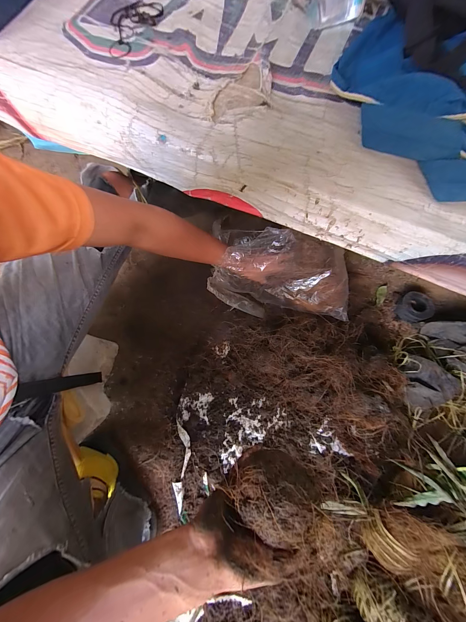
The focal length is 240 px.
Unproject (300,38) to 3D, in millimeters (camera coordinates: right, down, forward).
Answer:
(132, -528, 463)

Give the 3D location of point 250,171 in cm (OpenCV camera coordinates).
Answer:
(3.0, -23.2, 39.7)

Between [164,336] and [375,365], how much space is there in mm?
555

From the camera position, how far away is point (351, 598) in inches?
18.98

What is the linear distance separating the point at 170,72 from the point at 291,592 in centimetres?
105.2

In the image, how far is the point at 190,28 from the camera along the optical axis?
0.46m

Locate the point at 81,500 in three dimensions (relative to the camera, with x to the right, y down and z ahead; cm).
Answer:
(-23.0, 28.8, 36.3)

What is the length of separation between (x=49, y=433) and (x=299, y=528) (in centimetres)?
39.6

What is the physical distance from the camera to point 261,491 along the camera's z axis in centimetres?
24.4

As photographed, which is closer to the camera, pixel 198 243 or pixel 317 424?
pixel 198 243

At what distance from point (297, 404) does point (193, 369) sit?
0.29 m

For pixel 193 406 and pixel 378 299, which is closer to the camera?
pixel 193 406

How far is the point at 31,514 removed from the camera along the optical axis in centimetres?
30.5

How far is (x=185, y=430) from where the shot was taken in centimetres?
60.0

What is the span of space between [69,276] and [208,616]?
74.7 centimetres

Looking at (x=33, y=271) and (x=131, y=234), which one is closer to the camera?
(x=131, y=234)

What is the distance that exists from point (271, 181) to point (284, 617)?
2.785ft

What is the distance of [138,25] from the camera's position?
452mm

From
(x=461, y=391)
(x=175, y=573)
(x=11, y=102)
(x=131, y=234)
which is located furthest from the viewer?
(x=461, y=391)

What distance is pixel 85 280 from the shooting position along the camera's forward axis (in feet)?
1.54

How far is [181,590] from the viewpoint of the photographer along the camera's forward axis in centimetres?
21.2

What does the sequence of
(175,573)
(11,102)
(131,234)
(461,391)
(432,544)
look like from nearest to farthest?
(175,573) → (131,234) → (432,544) → (11,102) → (461,391)

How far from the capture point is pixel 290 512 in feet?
0.76
